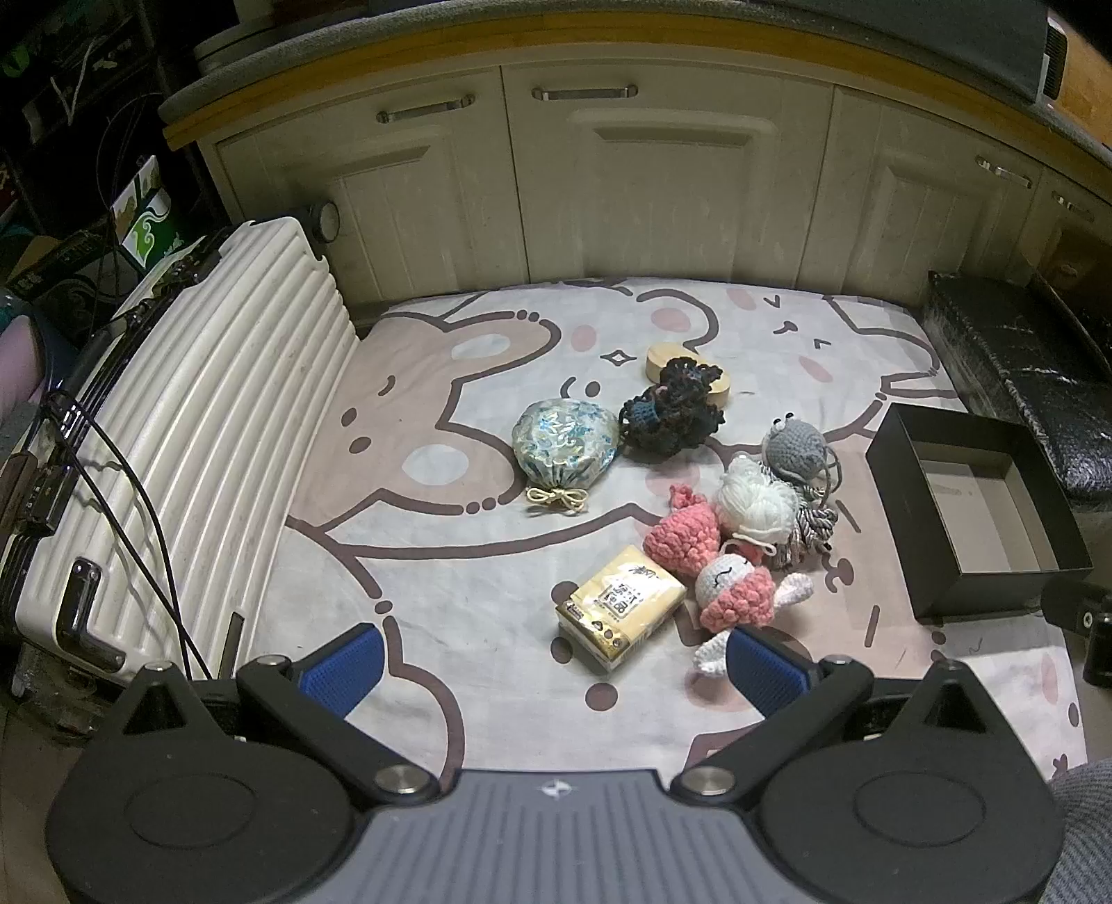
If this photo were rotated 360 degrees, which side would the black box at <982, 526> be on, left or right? right
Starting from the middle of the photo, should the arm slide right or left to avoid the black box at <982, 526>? left
